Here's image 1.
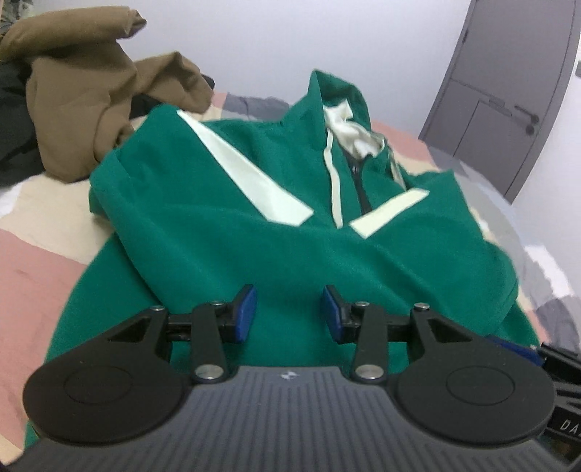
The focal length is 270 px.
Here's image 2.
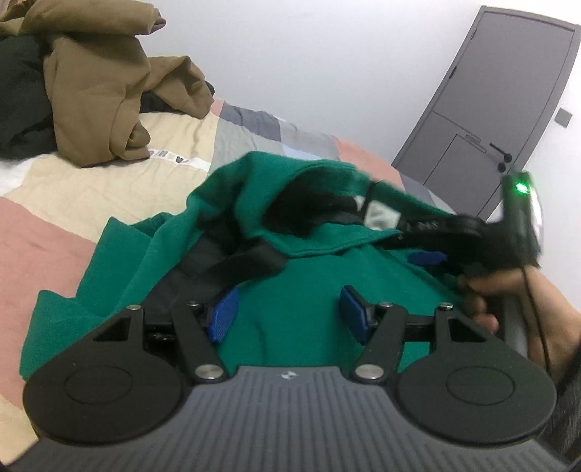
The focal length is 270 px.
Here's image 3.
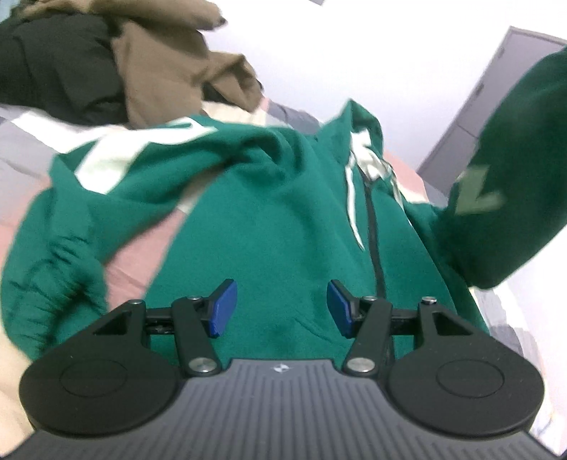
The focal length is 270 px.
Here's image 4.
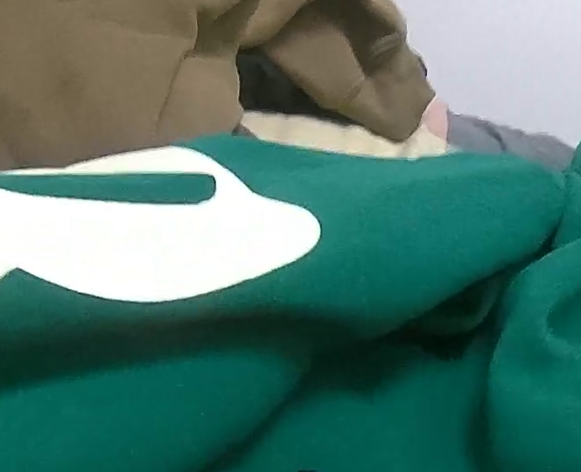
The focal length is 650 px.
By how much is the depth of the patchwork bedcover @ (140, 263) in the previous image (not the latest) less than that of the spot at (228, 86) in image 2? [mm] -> 1243 millimeters
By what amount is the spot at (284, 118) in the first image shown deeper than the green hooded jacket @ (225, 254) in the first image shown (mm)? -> about 313 millimeters
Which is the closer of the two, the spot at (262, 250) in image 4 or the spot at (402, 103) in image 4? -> the spot at (262, 250) in image 4
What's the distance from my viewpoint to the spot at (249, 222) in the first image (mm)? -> about 176 millimeters
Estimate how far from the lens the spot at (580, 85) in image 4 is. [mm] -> about 1498 millimeters
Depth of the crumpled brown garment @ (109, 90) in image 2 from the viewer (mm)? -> about 302 millimeters
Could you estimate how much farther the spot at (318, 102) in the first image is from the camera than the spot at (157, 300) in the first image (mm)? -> about 316 millimeters
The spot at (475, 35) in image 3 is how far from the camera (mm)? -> about 1205 millimeters
